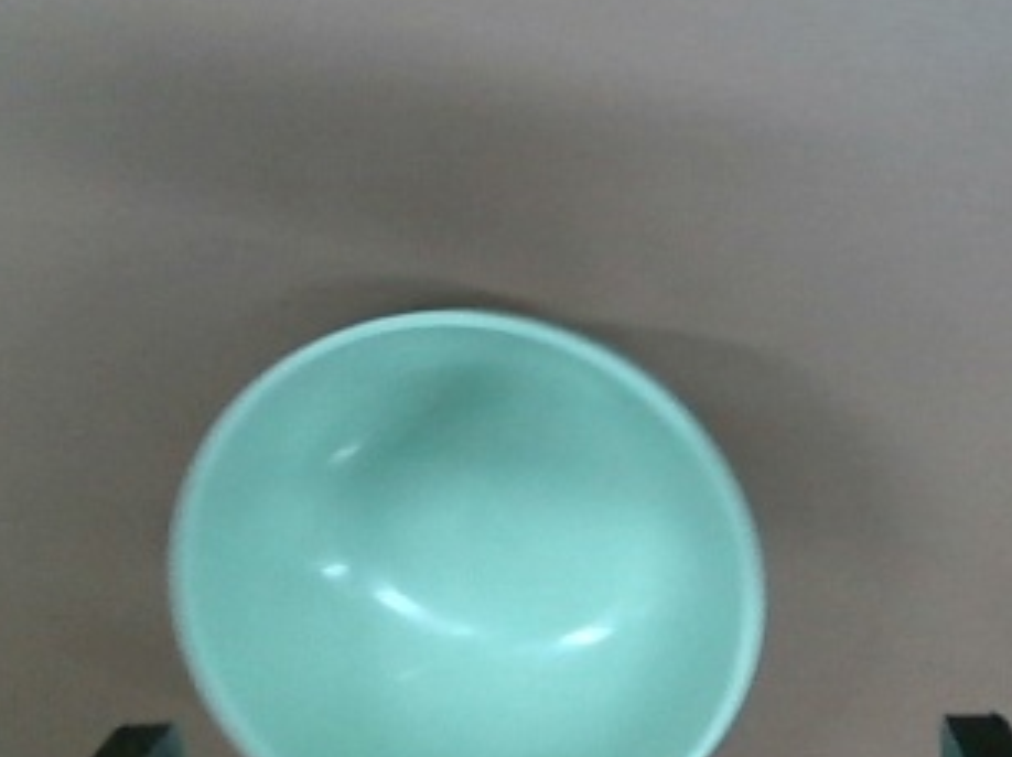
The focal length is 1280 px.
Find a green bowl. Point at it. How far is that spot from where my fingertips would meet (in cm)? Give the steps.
Where the fingertips would meet: pixel (568, 735), depth ≈ 16.4 cm
Green bowl: pixel (464, 570), depth ≈ 34.1 cm
Ahead = object depth - fingertip depth = 34.1 - 16.4 = 17.7 cm
Right of the fingertips ≈ -3.9 cm
Down from the fingertips ≈ 2.0 cm
Total distance = √(ahead² + right² + down²) = √(17.7² + (-3.9)² + 2.0²) = 18.2 cm
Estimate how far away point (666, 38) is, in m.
0.313
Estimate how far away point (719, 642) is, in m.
0.317
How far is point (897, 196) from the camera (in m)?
0.317
